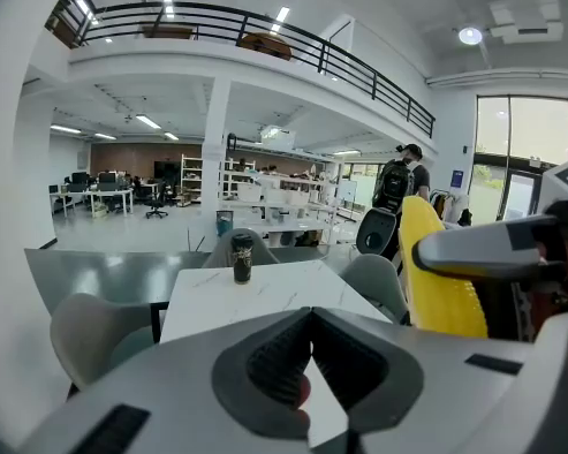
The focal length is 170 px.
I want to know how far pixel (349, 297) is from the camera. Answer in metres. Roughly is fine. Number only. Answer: 0.6
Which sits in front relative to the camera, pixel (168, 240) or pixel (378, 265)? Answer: pixel (378, 265)
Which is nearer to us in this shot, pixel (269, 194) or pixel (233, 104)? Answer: pixel (269, 194)
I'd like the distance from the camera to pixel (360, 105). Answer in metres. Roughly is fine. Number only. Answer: 2.4
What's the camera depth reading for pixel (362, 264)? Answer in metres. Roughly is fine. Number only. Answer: 1.0
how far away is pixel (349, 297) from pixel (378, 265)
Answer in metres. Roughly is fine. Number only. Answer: 0.4
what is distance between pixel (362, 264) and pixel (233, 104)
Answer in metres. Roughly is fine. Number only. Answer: 3.7
